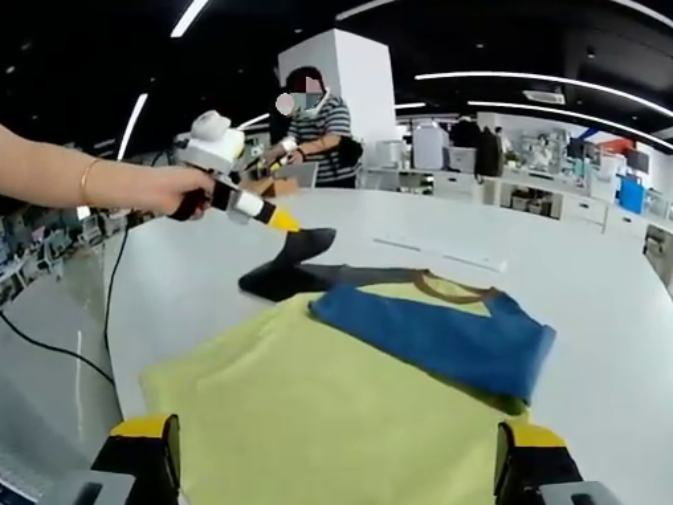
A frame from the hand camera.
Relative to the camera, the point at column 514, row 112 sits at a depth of four thousand four hundred seventy-nine millimetres.
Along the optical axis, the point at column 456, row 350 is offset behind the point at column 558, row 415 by one hundred one millimetres.
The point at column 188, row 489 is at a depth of one hundred thirty-six millimetres.
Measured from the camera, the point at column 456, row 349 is two hundred sixty-six millimetres away.
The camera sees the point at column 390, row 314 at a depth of three hundred forty-two millimetres.
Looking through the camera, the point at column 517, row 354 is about two hundred thirty-six millimetres away.
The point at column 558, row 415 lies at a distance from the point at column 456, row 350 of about one hundred thirty-four millimetres.
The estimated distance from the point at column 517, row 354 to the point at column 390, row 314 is one hundred sixty-five millimetres.
